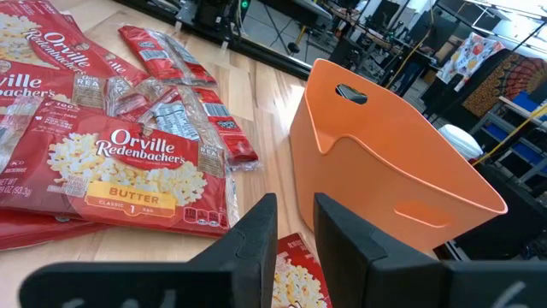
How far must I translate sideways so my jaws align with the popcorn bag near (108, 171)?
Left: 129 millimetres.

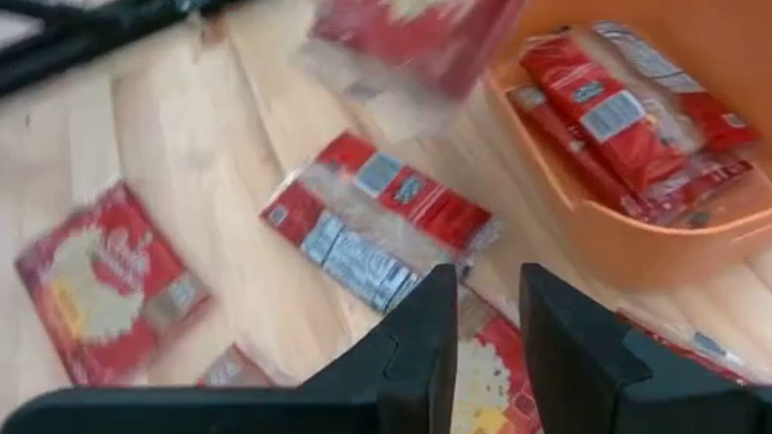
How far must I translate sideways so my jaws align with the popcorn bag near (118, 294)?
Left: 259 millimetres.

